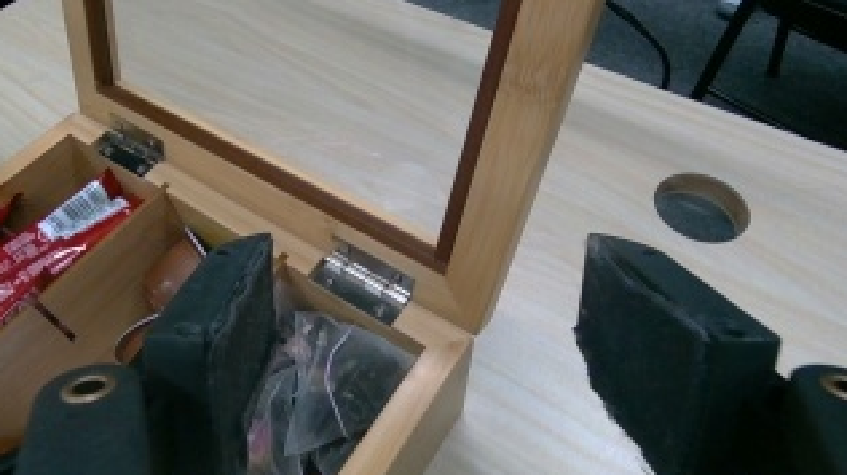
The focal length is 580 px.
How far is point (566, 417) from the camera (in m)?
0.261
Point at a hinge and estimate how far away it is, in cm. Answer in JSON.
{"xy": [363, 283], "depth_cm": 22.3}
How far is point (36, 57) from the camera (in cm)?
44.6
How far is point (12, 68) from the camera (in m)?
0.440
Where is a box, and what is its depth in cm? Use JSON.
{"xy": [218, 186], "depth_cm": 25.4}
